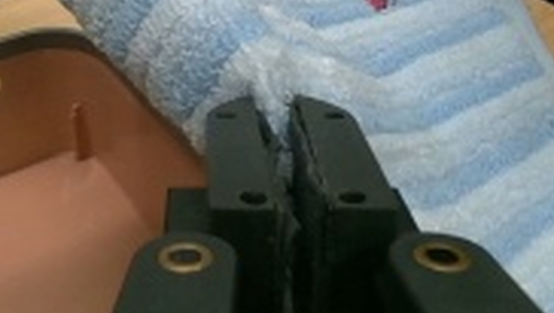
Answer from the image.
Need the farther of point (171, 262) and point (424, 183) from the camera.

My answer is point (424, 183).

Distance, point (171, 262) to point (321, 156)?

Around 3 cm, point to point.

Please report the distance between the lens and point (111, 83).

34 cm, roughly.

